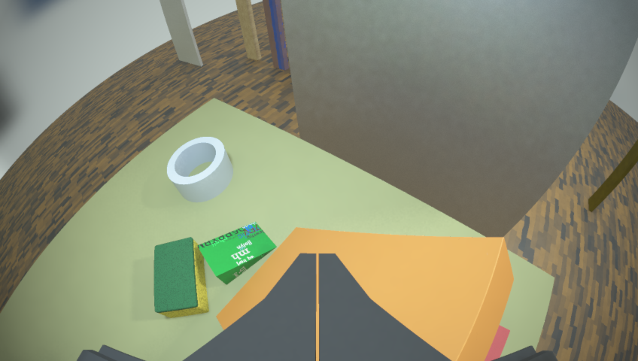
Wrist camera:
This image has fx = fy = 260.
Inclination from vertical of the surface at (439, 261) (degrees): 47
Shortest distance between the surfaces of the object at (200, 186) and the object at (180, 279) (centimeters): 8.4
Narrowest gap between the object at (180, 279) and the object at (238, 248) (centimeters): 0.6
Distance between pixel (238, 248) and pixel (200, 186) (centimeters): 11.8
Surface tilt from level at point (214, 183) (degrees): 90
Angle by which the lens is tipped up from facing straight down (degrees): 39
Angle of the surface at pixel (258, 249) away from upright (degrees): 67
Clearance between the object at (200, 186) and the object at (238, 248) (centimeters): 8.4
